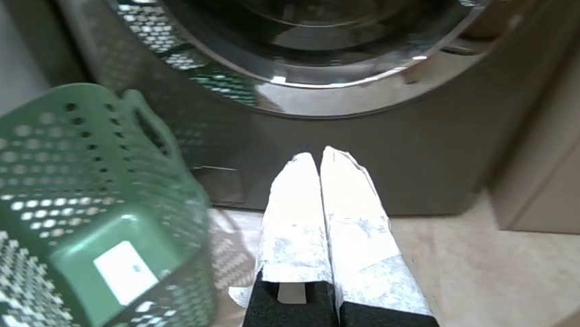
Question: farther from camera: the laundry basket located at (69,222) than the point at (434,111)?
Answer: yes

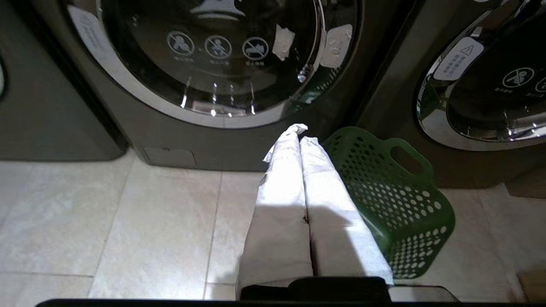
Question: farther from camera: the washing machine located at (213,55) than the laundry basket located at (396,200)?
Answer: no

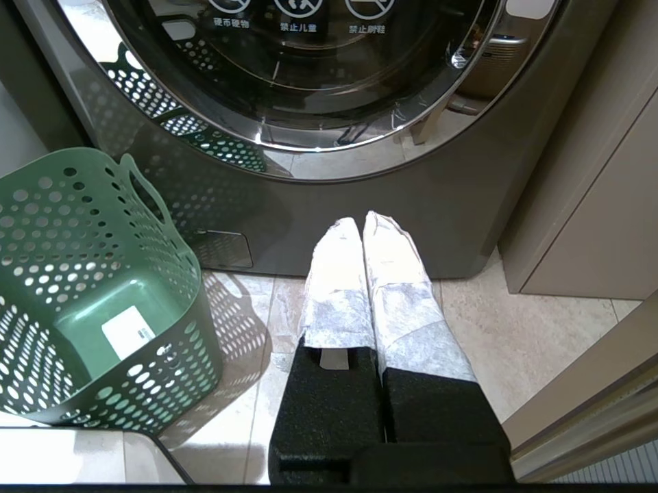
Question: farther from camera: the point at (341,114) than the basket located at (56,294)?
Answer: no

